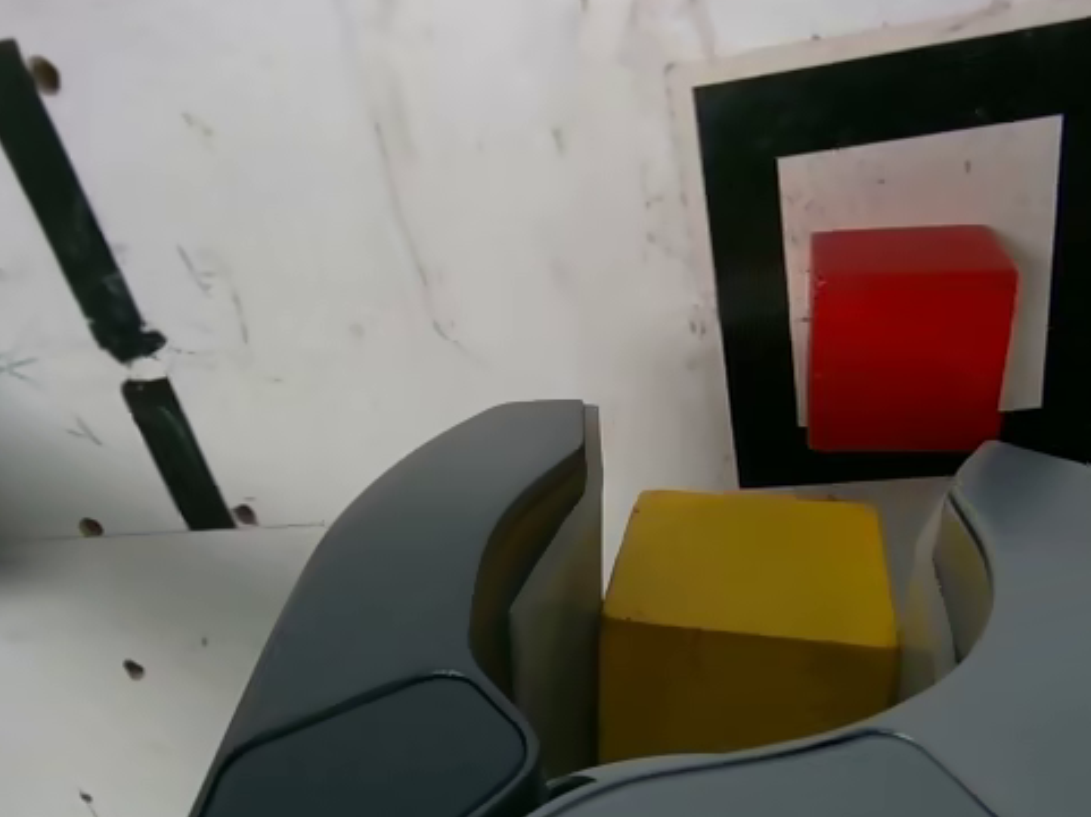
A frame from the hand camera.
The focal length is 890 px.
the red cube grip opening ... 0.04m
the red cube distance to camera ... 0.18m
